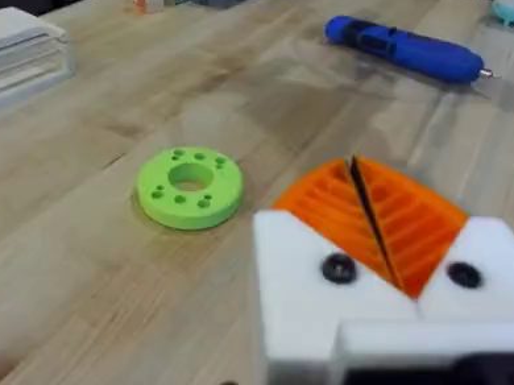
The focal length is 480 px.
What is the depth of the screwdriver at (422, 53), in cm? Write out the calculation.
Actual size ≈ 22.0 cm
Edge pixels: (328, 22), (491, 76)
Size in the image = √((491 - 328)² + (76 - 22)²) = 172 px
Distance from the camera = focal length · actual size / size in the image = 480 · 22.0 / 172 = 61.4 cm
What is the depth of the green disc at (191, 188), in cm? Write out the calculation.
Actual size ≈ 8.5 cm
Edge pixels: (137, 188), (243, 188)
Size in the image = 243 - 137 = 106 px
Distance from the camera = focal length · actual size / size in the image = 480 · 8.5 / 106 = 38.5 cm
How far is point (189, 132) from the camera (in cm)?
48.5
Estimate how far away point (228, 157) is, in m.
0.455
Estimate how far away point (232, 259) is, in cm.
35.9
